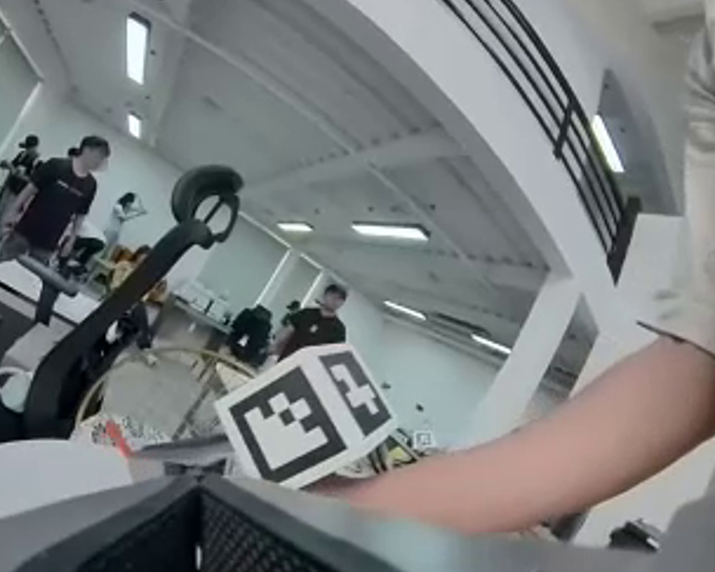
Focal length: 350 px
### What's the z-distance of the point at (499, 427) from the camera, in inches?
Approximately 109.3 in.

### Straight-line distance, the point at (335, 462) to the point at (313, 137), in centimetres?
371.1 cm

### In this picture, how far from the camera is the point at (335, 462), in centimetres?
Looks like 17.5 cm.

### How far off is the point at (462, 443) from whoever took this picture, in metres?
About 2.799 m.

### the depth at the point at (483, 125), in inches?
82.6 in, roughly.

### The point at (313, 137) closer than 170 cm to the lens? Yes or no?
no

